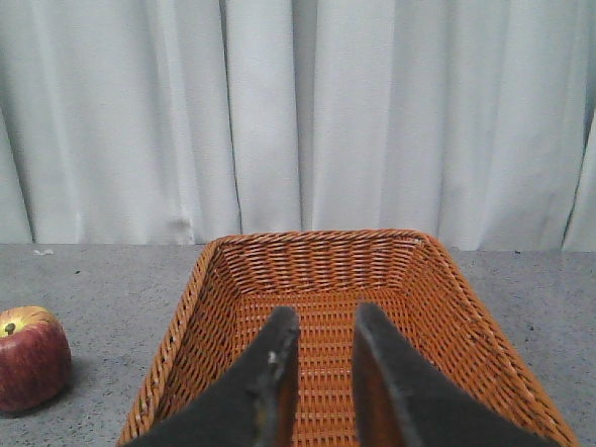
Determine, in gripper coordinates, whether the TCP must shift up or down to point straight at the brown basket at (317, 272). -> down
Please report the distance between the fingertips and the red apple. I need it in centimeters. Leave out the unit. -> 32.5
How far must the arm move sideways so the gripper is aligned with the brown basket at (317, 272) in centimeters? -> 0.1 to the left
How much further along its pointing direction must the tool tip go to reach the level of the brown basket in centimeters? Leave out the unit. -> 38.0
